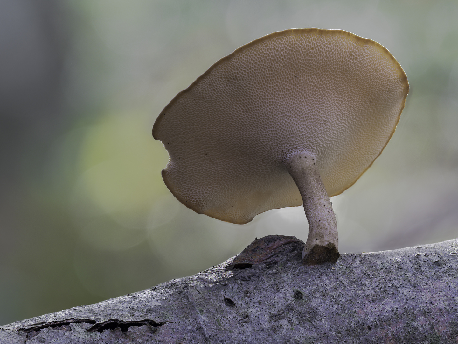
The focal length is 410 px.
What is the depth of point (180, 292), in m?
0.07
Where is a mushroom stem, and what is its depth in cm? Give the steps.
Location: (315, 210)
Edge pixels: (301, 152), (326, 261)
Size in the image = sqrt((326 - 301)^2 + (261 - 152)^2) = 112 px
Actual size ≈ 2.1 cm
Distance from the camera = focal length * actual size / size in the image = 410 * 2.1 / 112 = 7.7 cm
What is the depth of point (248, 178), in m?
0.09
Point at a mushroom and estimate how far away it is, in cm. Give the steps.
Location: (282, 129)
Edge pixels: (167, 186), (401, 70)
Size in the image = sqrt((401 - 167)^2 + (186 - 70)^2) = 261 px
Actual size ≈ 5.1 cm
Distance from the camera = focal length * actual size / size in the image = 410 * 5.1 / 261 = 8.0 cm
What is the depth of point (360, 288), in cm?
6.6
